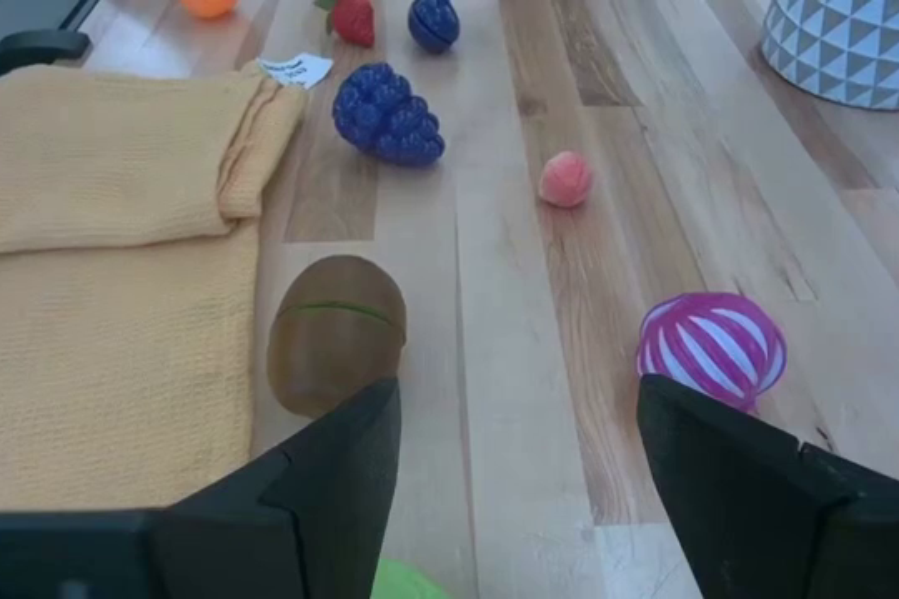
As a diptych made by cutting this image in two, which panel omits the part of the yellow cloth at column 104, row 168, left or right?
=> right
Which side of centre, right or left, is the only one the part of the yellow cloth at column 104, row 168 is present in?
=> left
